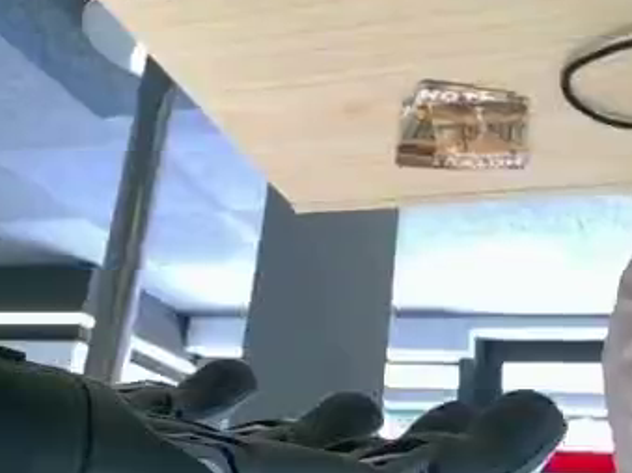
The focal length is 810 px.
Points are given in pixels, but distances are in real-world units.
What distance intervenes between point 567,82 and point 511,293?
262.2 centimetres

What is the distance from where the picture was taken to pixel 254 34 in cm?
41.6

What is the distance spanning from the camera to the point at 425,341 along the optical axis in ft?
11.31

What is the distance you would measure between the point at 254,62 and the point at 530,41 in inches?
5.76

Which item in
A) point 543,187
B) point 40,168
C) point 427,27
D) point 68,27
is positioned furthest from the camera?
point 40,168

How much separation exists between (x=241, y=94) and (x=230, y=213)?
201.8cm

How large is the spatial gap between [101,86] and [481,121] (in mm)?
1573

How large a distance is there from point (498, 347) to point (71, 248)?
179.3 centimetres

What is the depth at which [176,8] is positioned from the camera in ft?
1.31

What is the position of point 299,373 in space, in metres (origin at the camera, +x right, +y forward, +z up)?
(-0.021, 1.075, -0.181)

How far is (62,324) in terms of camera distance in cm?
291.4

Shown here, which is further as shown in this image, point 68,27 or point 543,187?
point 68,27

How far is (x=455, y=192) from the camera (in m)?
0.57

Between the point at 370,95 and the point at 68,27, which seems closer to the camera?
the point at 370,95

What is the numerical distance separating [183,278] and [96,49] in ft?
4.78

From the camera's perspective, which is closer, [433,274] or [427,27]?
[427,27]

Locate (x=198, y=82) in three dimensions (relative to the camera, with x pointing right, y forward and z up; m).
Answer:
(-0.067, 0.466, 0.089)

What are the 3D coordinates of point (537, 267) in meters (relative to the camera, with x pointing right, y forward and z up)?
(0.746, 2.694, -0.102)

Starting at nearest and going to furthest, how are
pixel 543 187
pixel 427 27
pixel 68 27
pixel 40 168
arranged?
1. pixel 427 27
2. pixel 543 187
3. pixel 68 27
4. pixel 40 168

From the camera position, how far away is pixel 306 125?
1.649ft

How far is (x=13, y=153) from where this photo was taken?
2.26 metres

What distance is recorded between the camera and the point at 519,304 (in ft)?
10.07

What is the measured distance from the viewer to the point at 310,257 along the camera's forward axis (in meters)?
1.14
